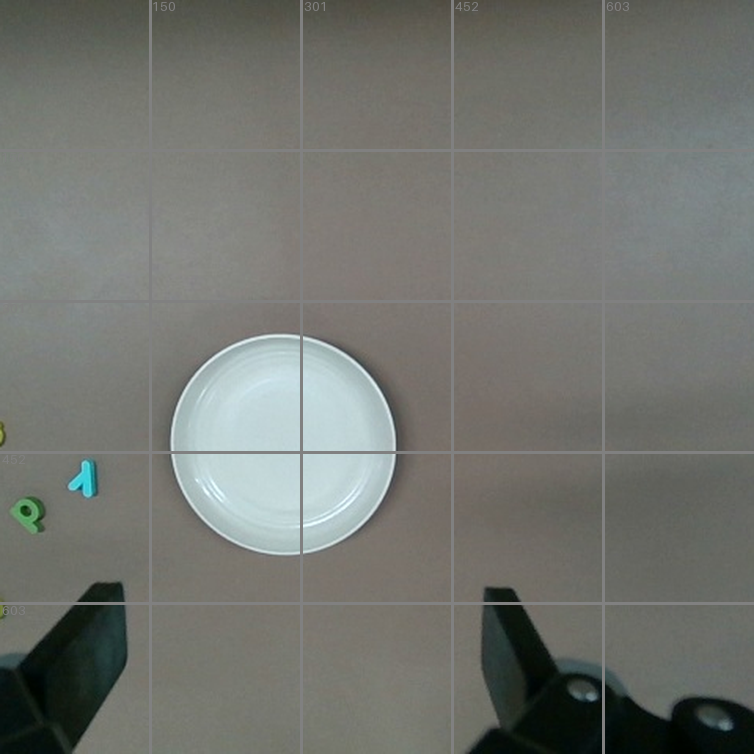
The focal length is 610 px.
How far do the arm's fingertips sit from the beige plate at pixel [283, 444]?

15.4 in.

